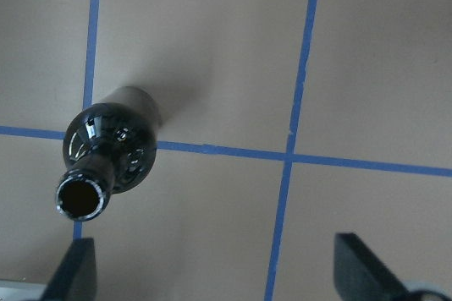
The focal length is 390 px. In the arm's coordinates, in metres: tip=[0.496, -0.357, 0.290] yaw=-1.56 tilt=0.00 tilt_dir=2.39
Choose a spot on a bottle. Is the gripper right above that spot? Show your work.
Bottle: at (110, 138)
Spot straight below the gripper: (194, 126)
Gap right in the image ≈ -0.065 m
Gap up in the image ≈ 0.020 m (measured in the arm's xy plane; from this camera angle, the point appears below the landing spot)
Image right, in the arm's axes = (cos(yaw), sin(yaw)) = (cos(-1.56), sin(-1.56)) = (0.011, -1.000)
Image up, in the arm's axes = (-sin(yaw), cos(yaw)) = (1.000, 0.011)
Move = gap right * image right + gap up * image up = -0.065 * (0.011, -1.000) + 0.020 * (1.000, 0.011) = (0.019, 0.065) m
Target = tip + move = (0.496, -0.357) + (0.019, 0.065) = (0.515, -0.292) m
Distance to move = sqrt(0.019^2 + 0.065^2) = 0.068 m
Lined up (within 0.02 m)? 0.068 >= 0.02, so no
